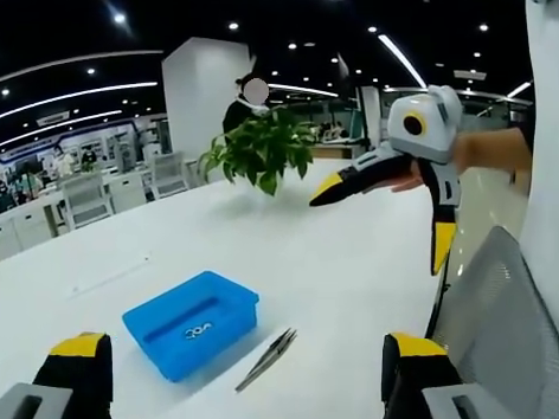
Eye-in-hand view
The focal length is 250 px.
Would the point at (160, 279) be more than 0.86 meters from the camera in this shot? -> No.
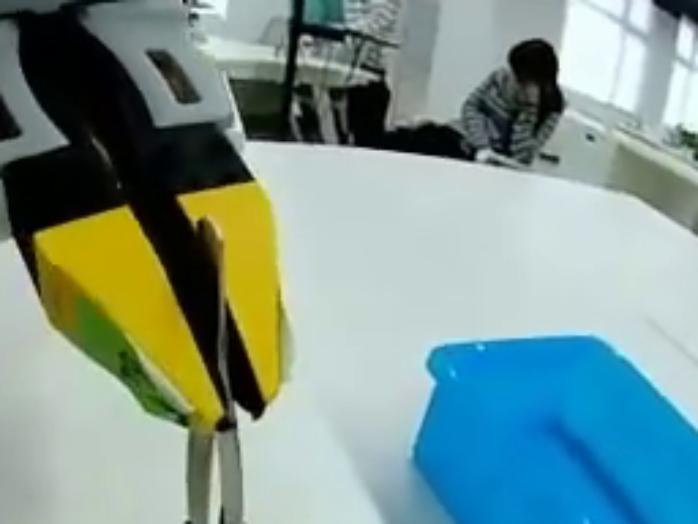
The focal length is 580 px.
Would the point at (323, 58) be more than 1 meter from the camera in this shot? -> Yes.
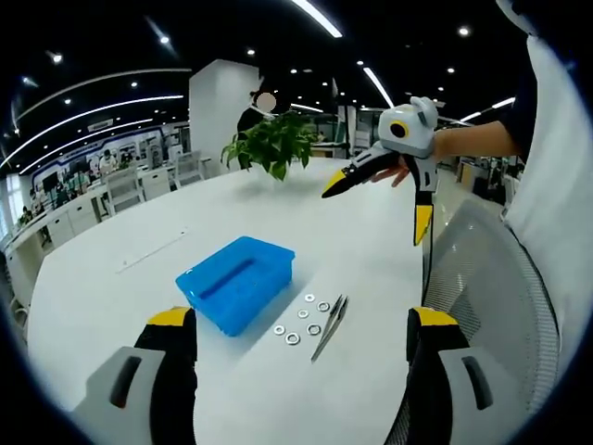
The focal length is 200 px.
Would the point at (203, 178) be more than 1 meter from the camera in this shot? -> Yes.
